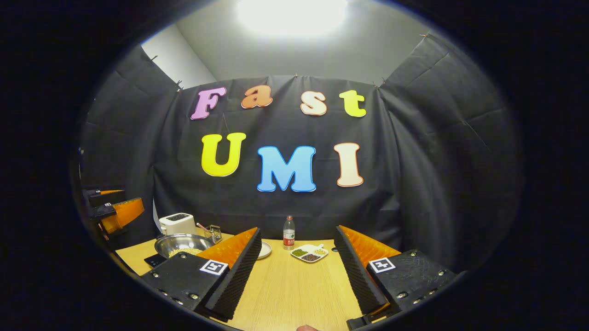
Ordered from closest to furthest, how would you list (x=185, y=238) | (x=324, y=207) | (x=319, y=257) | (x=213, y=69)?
(x=185, y=238), (x=319, y=257), (x=324, y=207), (x=213, y=69)

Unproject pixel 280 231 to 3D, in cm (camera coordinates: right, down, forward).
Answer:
(-8.8, 42.8, 81.1)

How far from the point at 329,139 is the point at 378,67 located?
2279mm

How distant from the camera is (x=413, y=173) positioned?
609mm

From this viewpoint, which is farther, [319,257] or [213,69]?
[213,69]

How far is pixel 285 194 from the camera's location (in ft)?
2.768

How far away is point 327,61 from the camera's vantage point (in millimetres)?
1790

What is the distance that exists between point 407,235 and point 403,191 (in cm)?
29.8

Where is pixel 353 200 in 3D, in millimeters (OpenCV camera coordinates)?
(346, 214, 814)

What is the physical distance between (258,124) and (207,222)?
2.707 ft

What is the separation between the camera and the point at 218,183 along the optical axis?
0.853 m

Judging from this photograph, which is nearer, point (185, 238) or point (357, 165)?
point (185, 238)

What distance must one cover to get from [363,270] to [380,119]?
42.47 inches

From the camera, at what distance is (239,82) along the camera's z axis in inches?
38.43

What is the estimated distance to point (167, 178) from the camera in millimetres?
776

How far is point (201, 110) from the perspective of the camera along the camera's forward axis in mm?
893

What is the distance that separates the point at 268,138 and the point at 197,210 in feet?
2.423

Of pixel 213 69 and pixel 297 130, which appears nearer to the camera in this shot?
pixel 297 130

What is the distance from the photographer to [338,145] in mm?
869

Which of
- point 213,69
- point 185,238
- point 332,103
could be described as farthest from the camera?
point 213,69

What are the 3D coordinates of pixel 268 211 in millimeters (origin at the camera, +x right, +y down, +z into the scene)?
(-154, 283, 830)

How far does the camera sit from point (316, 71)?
2.048 metres

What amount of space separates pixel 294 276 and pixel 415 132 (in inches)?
39.09
